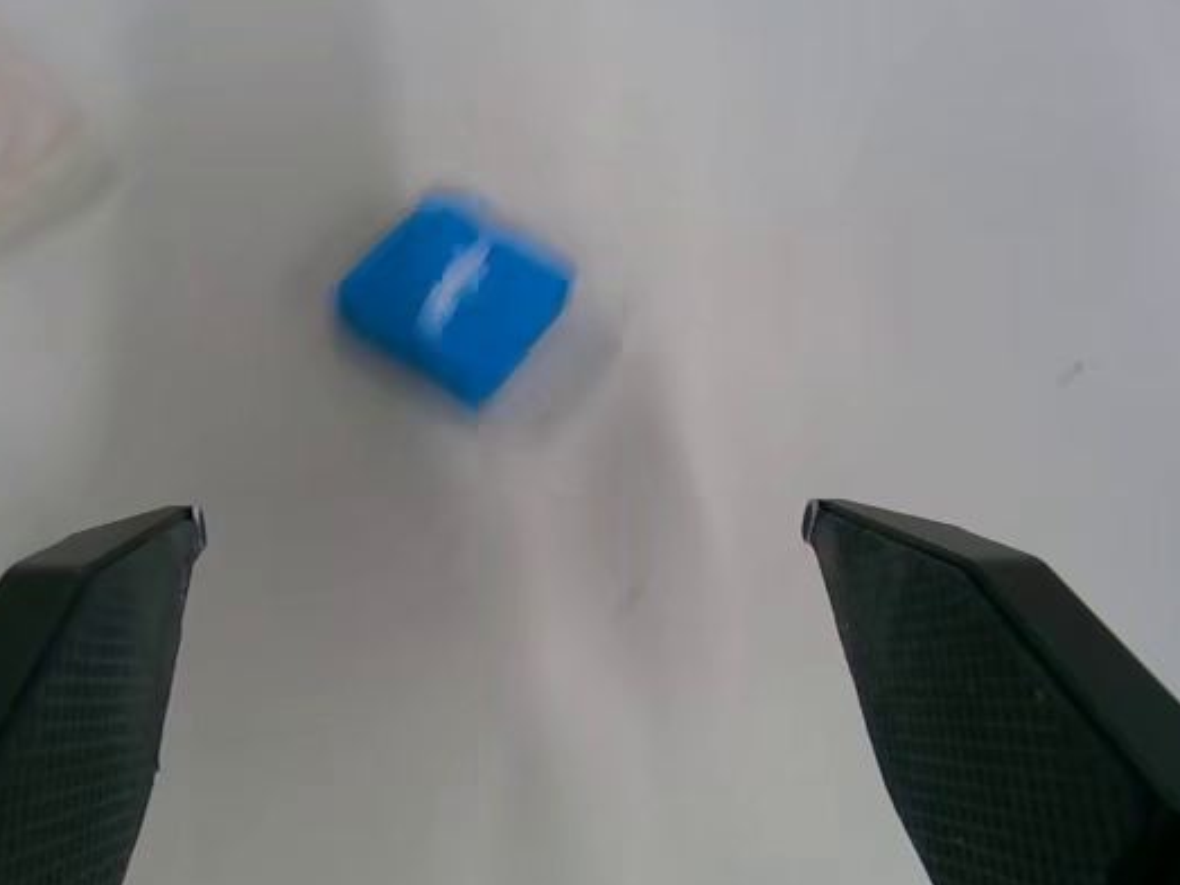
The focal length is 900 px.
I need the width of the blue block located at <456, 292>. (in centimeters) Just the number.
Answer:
3
